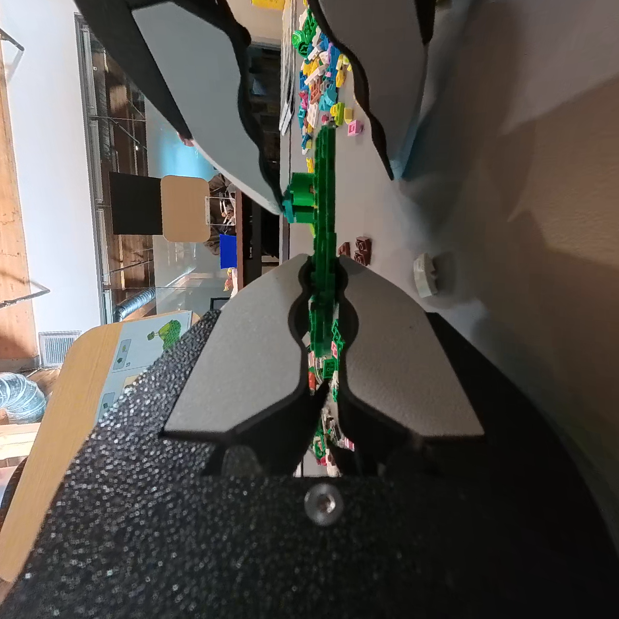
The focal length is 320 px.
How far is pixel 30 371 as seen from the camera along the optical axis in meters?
3.707

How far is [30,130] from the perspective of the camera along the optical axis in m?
3.189

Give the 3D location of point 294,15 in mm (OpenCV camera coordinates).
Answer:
(-22, -436, 434)

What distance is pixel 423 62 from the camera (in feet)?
0.332

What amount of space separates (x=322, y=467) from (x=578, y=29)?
35.5 centimetres

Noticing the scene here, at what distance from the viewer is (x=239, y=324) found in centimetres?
9.2

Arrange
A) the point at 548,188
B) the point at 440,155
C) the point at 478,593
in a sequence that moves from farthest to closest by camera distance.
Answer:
the point at 440,155 > the point at 548,188 > the point at 478,593

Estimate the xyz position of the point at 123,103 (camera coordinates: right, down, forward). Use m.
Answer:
(-2.026, -2.275, 3.374)

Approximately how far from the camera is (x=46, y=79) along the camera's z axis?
10.212 feet

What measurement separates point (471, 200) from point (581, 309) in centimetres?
4.9

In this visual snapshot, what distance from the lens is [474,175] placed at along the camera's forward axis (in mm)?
100

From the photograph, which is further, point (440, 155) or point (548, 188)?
point (440, 155)

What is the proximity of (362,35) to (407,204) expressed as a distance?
0.228 ft

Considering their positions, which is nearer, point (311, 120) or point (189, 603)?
point (189, 603)

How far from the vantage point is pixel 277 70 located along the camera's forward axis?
3615 mm

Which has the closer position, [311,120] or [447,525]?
[447,525]

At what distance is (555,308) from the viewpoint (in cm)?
7.7

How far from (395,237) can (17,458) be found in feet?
12.205

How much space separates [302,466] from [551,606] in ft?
1.493

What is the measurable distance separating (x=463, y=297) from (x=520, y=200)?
3.7 cm

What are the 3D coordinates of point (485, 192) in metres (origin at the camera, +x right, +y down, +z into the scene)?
(0.056, -0.038, 0.096)

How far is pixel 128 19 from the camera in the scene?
0.291 ft

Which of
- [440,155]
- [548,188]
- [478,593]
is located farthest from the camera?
[440,155]
